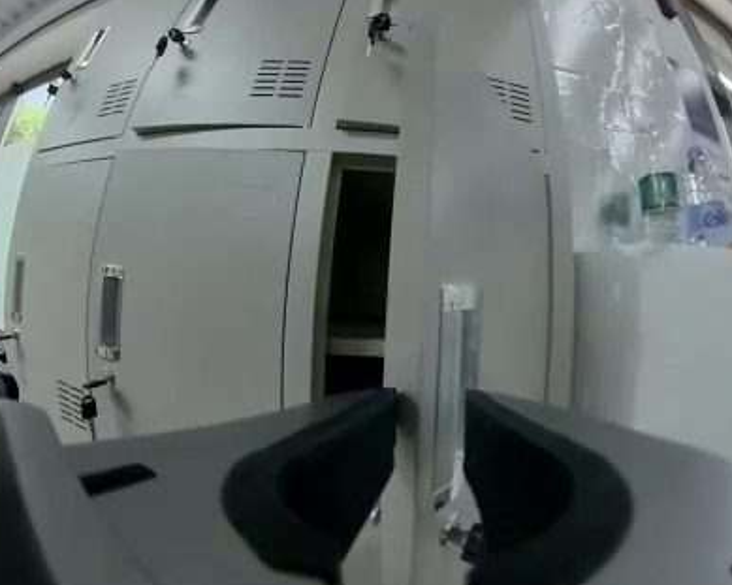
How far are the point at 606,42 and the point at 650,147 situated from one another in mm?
298

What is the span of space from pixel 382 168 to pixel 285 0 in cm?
32.7

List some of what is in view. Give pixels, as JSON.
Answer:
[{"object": "door", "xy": [480, 224]}]

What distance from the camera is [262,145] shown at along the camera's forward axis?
301 millimetres

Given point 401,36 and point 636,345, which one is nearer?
point 636,345

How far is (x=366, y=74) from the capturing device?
0.28 metres

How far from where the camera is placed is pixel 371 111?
284 millimetres

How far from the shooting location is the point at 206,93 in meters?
0.30

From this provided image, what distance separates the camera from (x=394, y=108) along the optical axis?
0.931 ft

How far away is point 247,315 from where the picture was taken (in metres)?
0.30

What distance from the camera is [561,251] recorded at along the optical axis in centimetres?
27.6

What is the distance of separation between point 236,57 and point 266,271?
0.30m

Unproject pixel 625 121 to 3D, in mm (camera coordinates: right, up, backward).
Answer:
(406, 268, -281)

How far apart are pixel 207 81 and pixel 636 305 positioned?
588mm

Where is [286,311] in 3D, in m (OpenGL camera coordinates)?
(-0.082, -0.020, -0.299)

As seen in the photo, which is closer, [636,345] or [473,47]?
[636,345]

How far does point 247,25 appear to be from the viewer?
0.30m
